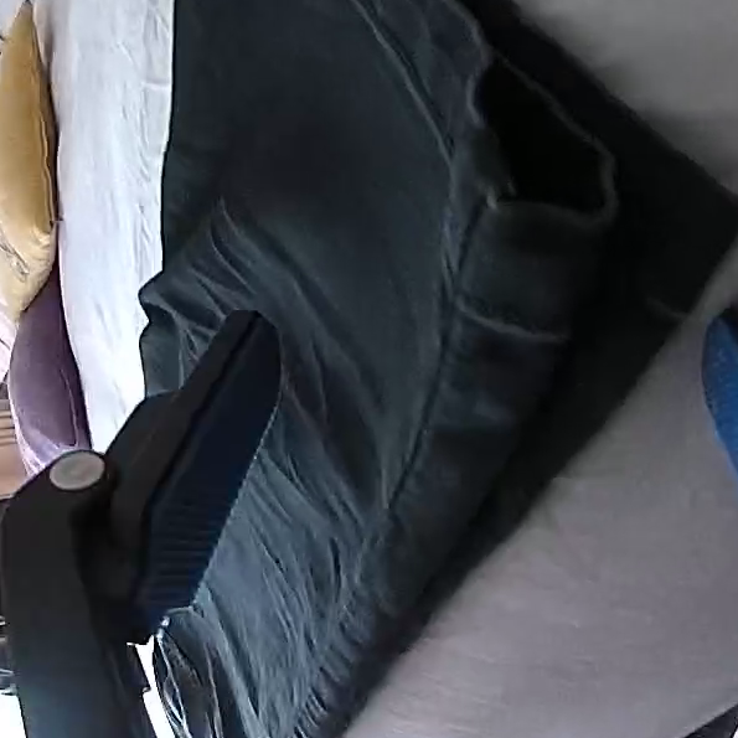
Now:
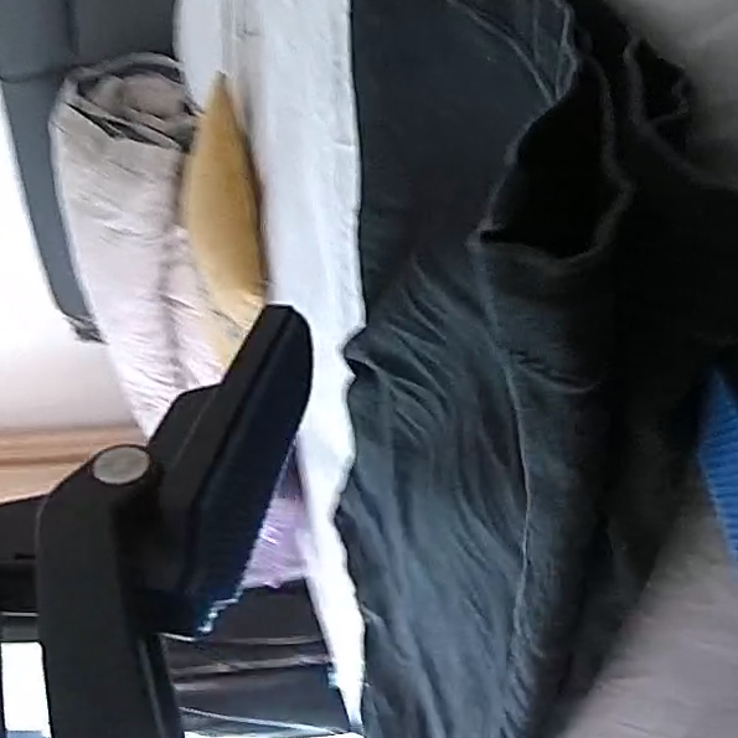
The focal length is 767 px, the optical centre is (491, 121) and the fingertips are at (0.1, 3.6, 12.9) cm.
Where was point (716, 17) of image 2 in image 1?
out of view
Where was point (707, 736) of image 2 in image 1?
[528, 695]
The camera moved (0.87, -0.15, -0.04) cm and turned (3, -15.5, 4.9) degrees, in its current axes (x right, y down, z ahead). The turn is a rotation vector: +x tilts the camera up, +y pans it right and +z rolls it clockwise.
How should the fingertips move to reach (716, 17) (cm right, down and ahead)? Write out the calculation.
Same point in image 1: out of view, so can't triangulate
Estimated depth ≈ 14.3 cm
Right of the camera = (x - centre x) × depth / focal length = (716 - 491) × 14.3 / 767 = 4.2 cm
Down from the camera = (y - centre y) × depth / focal length = (17 - 121) × 14.3 / 767 = -1.9 cm
From the fingertips = (right, down, depth) - fingertips = (4.2, -1.9, 14.3) - (0.1, 3.6, 12.9) = (4.1, -5.5, 1.4) cm
Between the fingers? no
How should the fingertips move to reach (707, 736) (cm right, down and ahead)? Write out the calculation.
Same point in image 1: (528, 695)
Lens distortion: too large to triangulate
Estimated depth ≈ 14.7 cm
Right of the camera ≈ 5.7 cm
Down from the camera ≈ 16.2 cm
From the fingertips = (right, down, depth) - fingertips = (5.7, 16.2, 14.7) - (0.1, 3.6, 12.9) = (5.6, 12.6, 1.8) cm
Between the fingers? no
